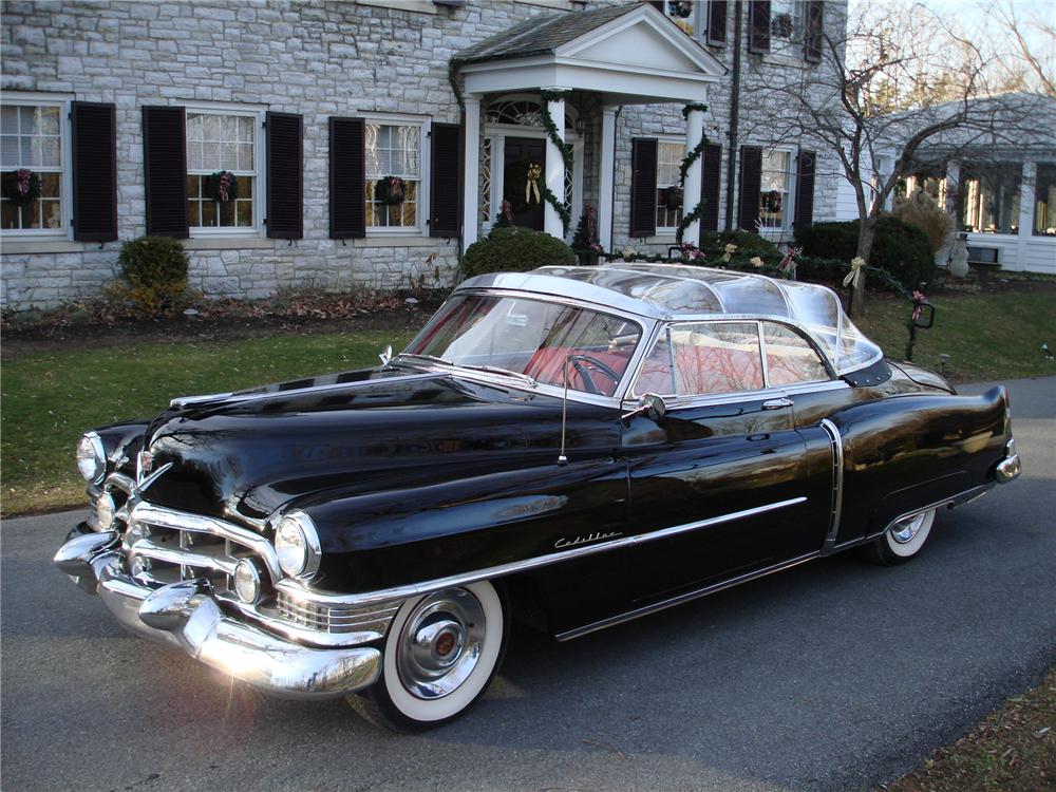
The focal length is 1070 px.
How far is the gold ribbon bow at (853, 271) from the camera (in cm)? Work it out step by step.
Opposite edges: (859, 256), (848, 287)
True span ≈ 40.9 cm
Span in pixels = √((859 - 848)² + (287 - 256)²) = 33 px
Depth = focal length × true span / span in pixels = 1070 × 40.9 / 33 = 1326.2 cm
